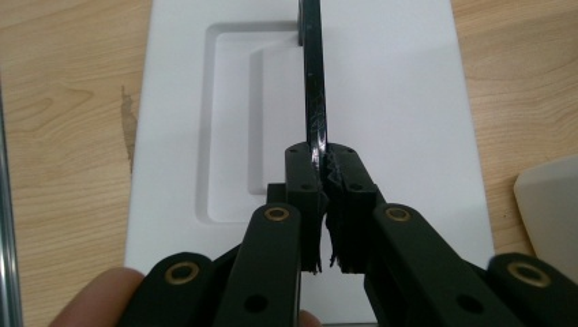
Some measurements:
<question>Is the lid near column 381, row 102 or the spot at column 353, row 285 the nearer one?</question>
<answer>The spot at column 353, row 285</answer>
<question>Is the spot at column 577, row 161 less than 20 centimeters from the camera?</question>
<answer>Yep</answer>
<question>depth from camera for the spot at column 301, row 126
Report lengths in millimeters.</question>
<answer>Around 154 millimeters</answer>
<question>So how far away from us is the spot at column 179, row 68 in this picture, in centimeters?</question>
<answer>Around 16.0 centimeters</answer>
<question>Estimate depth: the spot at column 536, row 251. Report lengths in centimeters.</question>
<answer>Around 16.3 centimeters</answer>
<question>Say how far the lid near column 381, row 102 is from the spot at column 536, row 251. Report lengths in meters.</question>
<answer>Around 0.120 meters</answer>
